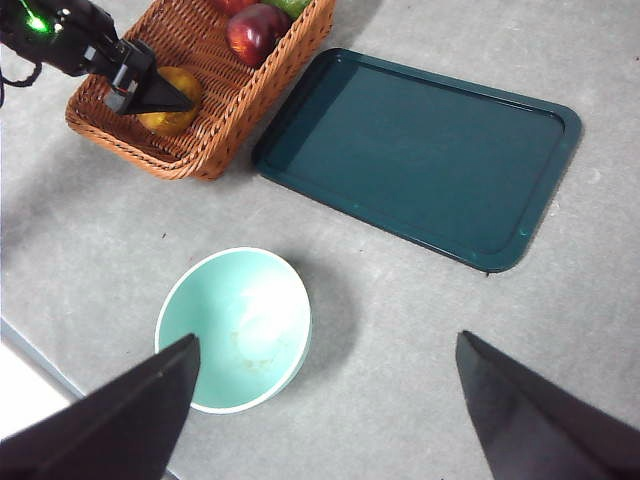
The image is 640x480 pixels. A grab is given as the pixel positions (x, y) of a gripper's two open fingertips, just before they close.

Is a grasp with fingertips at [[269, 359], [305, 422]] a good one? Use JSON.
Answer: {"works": true}

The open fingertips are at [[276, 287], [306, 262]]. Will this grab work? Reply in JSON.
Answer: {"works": true}

